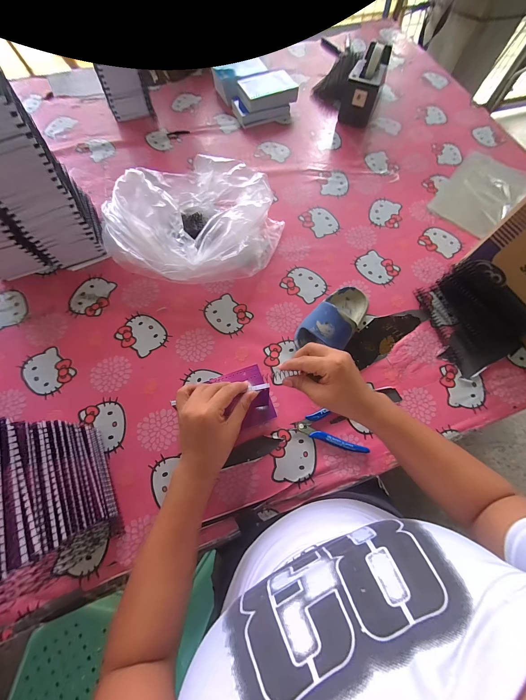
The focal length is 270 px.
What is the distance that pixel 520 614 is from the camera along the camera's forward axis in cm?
14.3

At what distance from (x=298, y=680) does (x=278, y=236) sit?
0.60 metres

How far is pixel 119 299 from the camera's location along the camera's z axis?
516 millimetres

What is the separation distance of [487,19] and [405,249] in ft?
5.41

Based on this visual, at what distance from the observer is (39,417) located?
43.2cm

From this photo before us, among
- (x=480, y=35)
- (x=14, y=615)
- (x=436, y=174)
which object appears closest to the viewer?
(x=14, y=615)

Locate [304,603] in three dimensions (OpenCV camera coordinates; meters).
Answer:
(0.028, 0.174, 0.186)

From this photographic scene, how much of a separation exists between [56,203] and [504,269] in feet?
2.46

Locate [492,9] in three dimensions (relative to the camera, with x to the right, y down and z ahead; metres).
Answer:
(1.033, -1.534, 1.225)

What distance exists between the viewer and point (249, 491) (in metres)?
0.41

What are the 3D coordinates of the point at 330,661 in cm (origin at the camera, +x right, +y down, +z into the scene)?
(3.9, 18.0, 15.7)

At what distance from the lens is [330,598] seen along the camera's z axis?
0.601ft

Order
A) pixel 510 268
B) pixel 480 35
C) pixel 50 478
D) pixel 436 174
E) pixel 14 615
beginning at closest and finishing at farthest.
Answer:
pixel 50 478 < pixel 14 615 < pixel 510 268 < pixel 436 174 < pixel 480 35

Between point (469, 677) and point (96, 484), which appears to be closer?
point (469, 677)

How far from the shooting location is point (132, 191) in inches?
18.68

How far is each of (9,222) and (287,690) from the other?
2.057ft

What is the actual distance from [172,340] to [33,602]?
0.40 m

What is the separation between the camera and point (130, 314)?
50.6 centimetres

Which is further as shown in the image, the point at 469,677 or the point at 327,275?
the point at 327,275

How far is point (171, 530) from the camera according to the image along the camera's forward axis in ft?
0.96

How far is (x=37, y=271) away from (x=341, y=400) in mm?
599

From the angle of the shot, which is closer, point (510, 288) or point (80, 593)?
point (80, 593)

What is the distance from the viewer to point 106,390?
0.45 m
